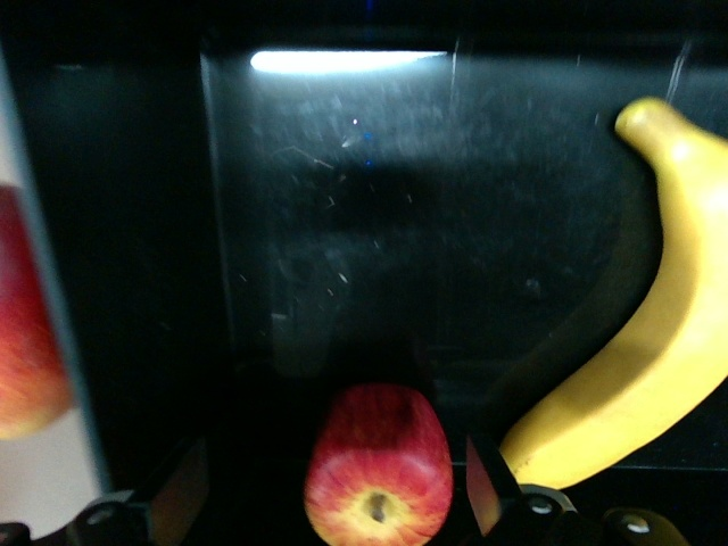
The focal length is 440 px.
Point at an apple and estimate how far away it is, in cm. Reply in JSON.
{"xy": [377, 479], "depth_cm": 17.7}
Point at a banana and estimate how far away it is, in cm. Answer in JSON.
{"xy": [637, 365], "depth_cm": 19.6}
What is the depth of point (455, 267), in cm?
21.1
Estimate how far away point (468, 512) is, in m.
0.225
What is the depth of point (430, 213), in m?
0.202
